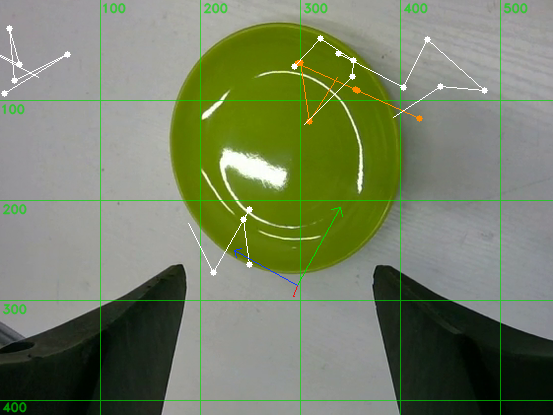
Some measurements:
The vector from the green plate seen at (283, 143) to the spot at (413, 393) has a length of 16.9 cm.
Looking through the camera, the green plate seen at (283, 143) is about 24.2 cm away.
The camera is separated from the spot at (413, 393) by 10.3 cm.
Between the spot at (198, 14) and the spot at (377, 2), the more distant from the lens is the spot at (198, 14).
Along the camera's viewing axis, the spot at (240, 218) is 26.8 cm out.
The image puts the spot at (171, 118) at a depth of 25.7 cm.
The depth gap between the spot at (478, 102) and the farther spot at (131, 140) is 9.6 cm.
